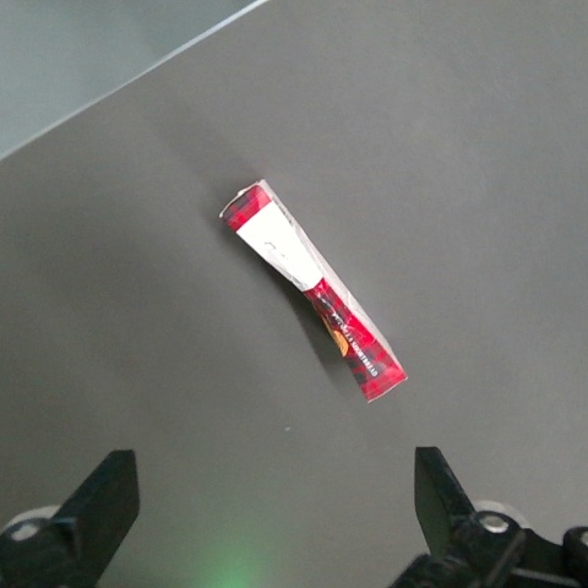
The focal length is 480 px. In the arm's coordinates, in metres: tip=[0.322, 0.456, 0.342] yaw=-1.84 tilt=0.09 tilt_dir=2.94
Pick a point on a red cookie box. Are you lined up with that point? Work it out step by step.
Red cookie box: pixel (312, 290)
Going straight down, the gripper lands at: (291, 268)
Error right in the image ≈ 0.019 m
Error up in the image ≈ 0.001 m
Image right, in the arm's axes = (cos(yaw), sin(yaw)) = (cos(-1.84), sin(-1.84)) = (-0.266, -0.964)
Image up, in the arm's axes = (-sin(yaw), cos(yaw)) = (0.964, -0.266)
Move = error right × image right + error up × image up = 0.019 × (-0.266, -0.964) + 0.001 × (0.964, -0.266) = (-0.004, -0.019) m
New position = tip + move = (0.322, 0.456) + (-0.004, -0.019) = (0.318, 0.437) m
Length of the move = √((-0.004)² + (-0.019)²) = 0.019 m
Lined up (within 0.02 m)? 0.019 < 0.02, so yes
